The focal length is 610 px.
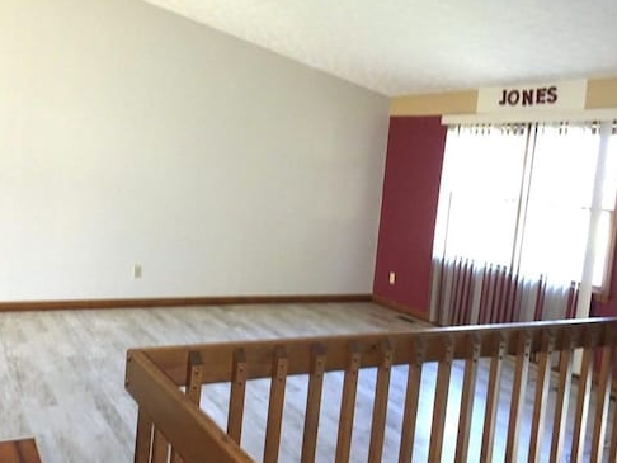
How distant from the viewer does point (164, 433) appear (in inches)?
52.4

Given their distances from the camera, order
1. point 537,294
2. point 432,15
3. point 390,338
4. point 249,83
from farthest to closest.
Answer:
1. point 249,83
2. point 537,294
3. point 432,15
4. point 390,338

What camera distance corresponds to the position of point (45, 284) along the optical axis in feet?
17.3

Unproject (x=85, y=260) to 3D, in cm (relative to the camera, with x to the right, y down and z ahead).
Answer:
(-202, 26, 542)

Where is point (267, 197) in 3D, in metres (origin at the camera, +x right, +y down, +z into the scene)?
(-0.43, -0.36, 6.24)

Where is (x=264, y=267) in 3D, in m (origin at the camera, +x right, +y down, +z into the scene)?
(-0.46, 0.37, 6.35)

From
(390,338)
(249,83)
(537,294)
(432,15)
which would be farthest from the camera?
(249,83)

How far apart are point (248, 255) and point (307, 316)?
34.7 inches

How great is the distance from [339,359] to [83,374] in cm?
251

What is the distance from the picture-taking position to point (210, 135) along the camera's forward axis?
19.2 feet

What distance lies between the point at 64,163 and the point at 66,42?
1039 mm

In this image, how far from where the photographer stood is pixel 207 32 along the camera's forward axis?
18.8 feet

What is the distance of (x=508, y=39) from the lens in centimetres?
418

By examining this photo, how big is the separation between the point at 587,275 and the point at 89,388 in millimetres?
3579

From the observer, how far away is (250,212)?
618 centimetres

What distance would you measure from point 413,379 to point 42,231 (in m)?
4.14

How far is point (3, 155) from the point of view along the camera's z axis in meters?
4.97

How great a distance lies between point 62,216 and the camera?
5.25m

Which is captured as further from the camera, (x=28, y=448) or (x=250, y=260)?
(x=250, y=260)

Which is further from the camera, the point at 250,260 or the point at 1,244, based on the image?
the point at 250,260

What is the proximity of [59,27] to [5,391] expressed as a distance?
3126 mm

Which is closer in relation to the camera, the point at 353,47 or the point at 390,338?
the point at 390,338

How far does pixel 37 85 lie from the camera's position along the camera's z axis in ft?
16.5
